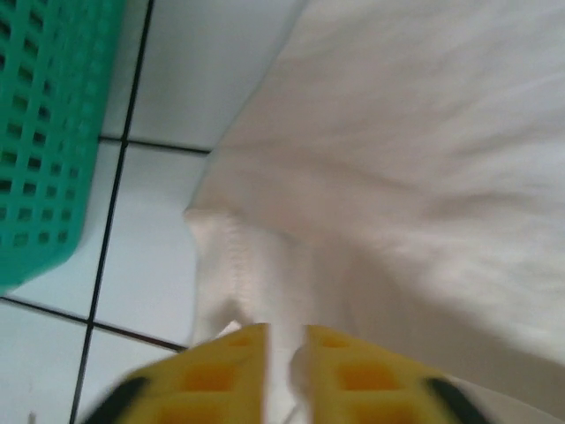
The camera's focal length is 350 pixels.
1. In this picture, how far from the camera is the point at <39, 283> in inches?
7.7 inches
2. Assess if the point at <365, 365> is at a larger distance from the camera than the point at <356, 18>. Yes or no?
No
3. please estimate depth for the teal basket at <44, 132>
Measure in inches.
5.8 inches
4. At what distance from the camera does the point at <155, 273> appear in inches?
7.1 inches
